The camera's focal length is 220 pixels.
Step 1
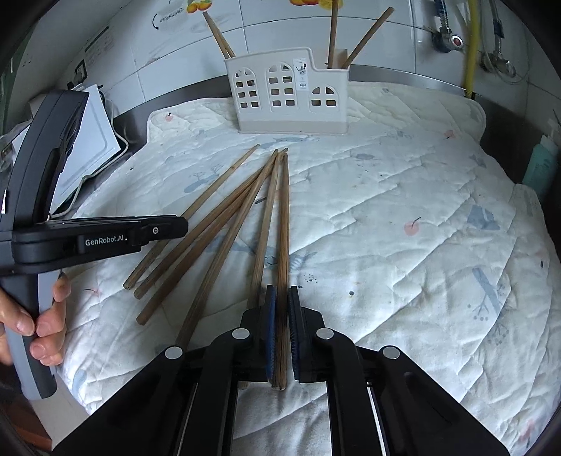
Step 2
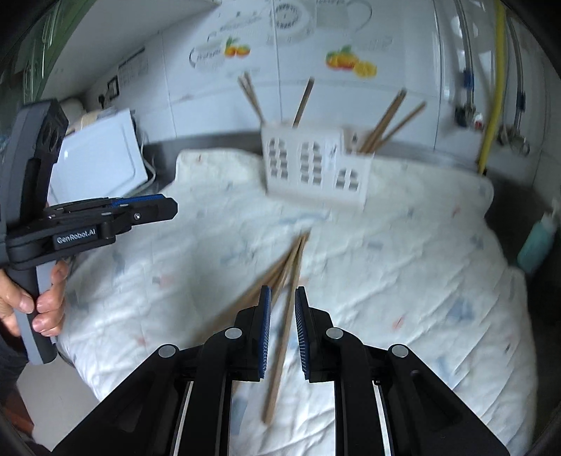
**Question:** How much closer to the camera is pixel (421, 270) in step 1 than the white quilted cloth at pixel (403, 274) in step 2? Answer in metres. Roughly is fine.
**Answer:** 0.12 m

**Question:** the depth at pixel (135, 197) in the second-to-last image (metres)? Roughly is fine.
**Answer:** 0.24 m

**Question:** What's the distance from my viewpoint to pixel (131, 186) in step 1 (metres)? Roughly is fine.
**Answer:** 0.28 m

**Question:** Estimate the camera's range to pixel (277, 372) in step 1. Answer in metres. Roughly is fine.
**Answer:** 0.09 m

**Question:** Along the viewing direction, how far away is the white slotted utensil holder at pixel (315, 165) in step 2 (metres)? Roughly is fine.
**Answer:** 0.33 m

